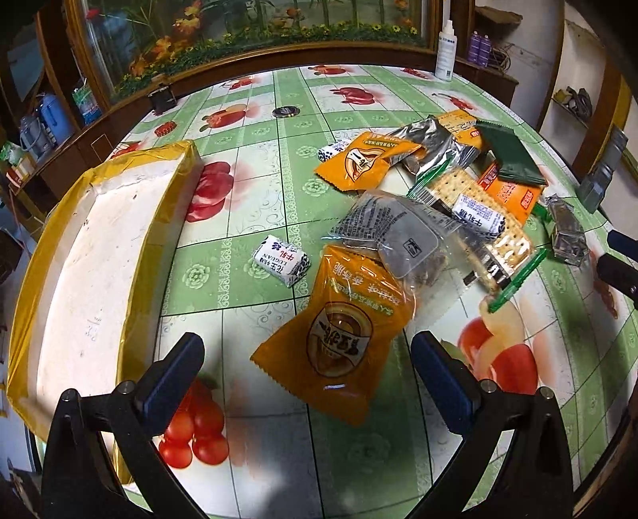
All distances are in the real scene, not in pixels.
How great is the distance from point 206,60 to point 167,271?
1.217 metres

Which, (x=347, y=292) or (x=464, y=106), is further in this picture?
(x=464, y=106)

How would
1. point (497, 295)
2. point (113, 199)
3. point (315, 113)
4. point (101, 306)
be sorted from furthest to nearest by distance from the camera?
point (315, 113) > point (113, 199) > point (101, 306) > point (497, 295)

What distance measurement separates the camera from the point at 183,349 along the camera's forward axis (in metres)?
0.089

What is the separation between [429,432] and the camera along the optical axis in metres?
0.097

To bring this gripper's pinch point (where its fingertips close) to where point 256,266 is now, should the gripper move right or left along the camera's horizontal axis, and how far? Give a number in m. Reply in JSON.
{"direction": "left", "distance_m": 0.034}

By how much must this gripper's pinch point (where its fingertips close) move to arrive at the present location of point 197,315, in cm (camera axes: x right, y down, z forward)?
(-7.2, 0.0, 1.8)

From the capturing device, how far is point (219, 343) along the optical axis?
0.137 metres

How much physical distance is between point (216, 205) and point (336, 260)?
0.126 meters

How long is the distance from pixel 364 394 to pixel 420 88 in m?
0.508

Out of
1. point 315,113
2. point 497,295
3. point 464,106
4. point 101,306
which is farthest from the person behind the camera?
point 464,106

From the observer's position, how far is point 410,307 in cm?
11.7

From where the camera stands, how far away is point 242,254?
0.171 m

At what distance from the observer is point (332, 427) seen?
107 mm

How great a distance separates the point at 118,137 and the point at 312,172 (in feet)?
4.654

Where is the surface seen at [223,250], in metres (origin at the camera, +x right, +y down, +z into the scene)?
(-0.062, -0.009, 0.175)

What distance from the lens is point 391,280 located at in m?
0.121

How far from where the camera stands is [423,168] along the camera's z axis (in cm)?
18.1

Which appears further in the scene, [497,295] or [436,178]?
[436,178]

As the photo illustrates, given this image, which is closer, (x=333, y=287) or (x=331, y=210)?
(x=333, y=287)

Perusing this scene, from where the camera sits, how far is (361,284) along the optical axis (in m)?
0.126

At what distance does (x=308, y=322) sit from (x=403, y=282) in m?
0.053

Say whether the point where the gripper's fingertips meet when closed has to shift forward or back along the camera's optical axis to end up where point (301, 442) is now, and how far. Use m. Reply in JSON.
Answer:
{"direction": "back", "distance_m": 0.027}

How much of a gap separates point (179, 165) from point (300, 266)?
0.457 ft

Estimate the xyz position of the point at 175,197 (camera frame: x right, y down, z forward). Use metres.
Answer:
(-0.107, -0.053, 0.175)

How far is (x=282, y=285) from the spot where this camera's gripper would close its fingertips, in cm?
3.5

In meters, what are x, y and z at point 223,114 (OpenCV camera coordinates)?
(-0.133, -0.234, 0.325)
